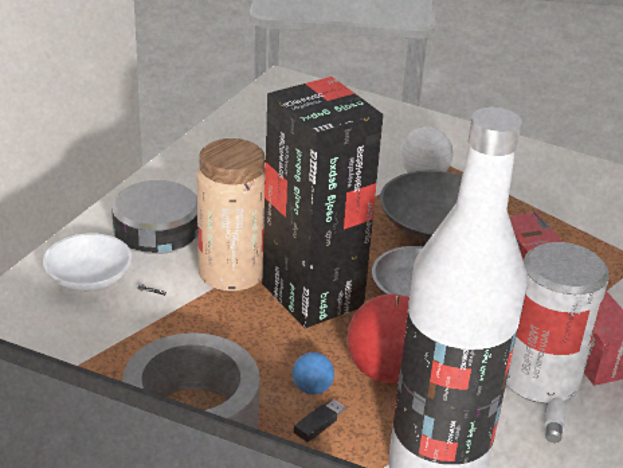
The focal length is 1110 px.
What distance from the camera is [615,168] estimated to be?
1.226 m

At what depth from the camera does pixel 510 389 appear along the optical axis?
0.917m

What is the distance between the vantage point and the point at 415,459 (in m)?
0.803

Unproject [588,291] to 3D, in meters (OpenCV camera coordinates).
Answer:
(0.210, 0.043, 0.843)

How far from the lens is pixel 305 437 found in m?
0.859

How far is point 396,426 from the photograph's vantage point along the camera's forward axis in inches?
31.99

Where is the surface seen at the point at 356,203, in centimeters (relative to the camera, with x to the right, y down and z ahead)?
(3.8, -2.5, 92.7)

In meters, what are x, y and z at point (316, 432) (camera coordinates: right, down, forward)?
(0.004, 0.155, 0.862)

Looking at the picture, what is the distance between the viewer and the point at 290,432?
869mm

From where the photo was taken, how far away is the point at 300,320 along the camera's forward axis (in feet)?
3.206

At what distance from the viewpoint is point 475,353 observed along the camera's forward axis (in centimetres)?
73.4

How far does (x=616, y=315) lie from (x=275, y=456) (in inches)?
17.17

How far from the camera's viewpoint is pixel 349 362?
941mm
